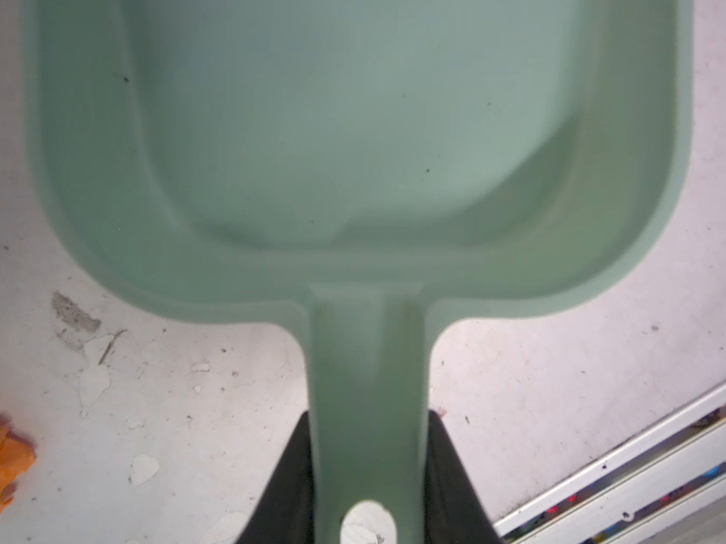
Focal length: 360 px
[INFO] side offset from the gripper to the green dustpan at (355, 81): Left: 0.003m
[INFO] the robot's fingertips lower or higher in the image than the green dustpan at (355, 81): Lower
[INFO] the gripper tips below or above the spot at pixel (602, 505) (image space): Above
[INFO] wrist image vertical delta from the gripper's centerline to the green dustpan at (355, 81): Up: 0.077m
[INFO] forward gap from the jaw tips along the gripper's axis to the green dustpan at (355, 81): 0.045m
